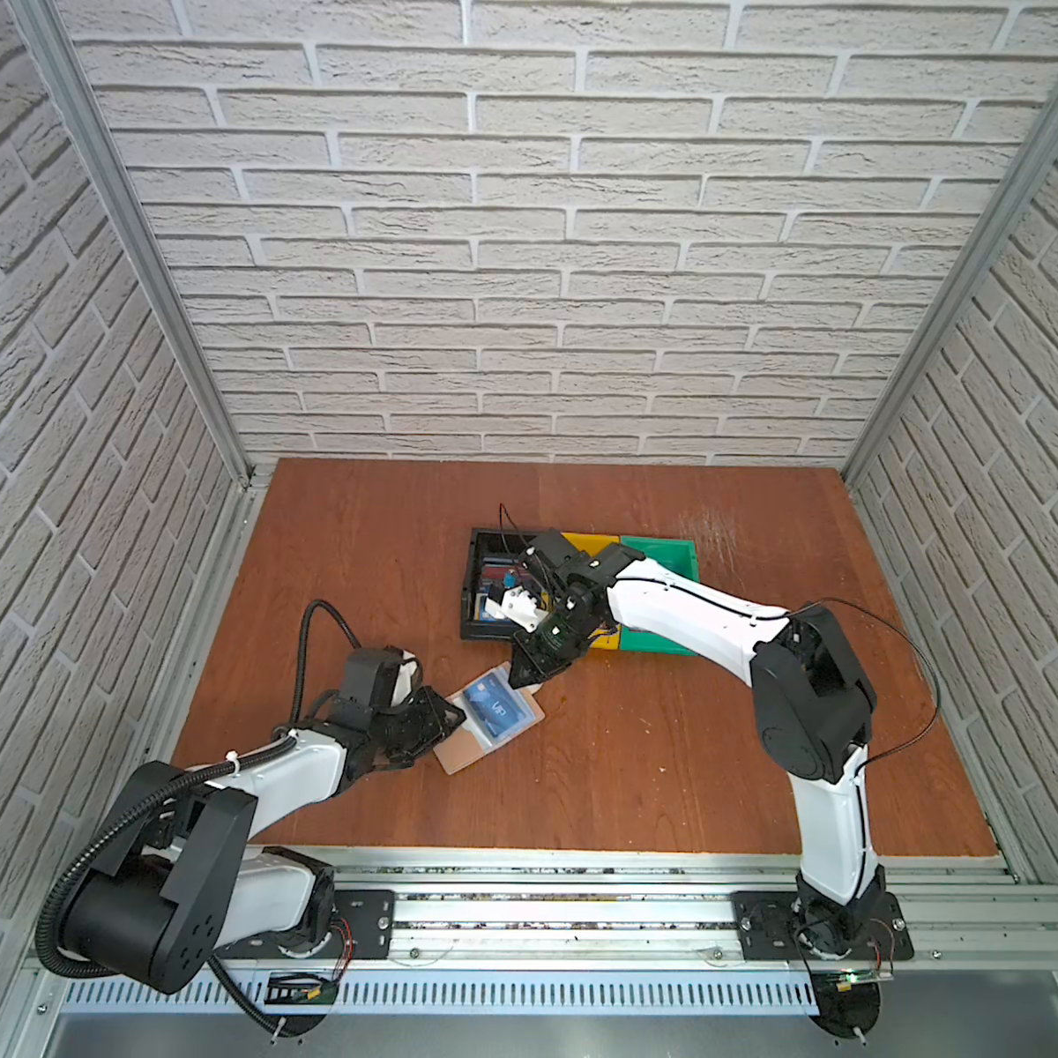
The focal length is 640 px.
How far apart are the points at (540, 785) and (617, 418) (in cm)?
66.7
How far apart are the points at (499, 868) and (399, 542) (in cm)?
55.3
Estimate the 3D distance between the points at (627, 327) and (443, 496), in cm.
44.9
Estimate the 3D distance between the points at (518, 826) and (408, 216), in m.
0.853
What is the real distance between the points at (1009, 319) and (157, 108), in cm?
117.0
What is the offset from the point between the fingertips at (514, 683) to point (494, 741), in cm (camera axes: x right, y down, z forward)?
-2.8, 8.4, 1.1
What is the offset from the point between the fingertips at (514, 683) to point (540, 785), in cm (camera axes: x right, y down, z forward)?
3.6, 13.3, -1.7
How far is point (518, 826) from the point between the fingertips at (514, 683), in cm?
18.2
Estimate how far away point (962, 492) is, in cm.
97.9
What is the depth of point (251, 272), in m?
0.973
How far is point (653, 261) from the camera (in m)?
0.969
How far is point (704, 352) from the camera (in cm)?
109.0
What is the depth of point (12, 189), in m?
0.693
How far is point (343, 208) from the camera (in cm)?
90.1
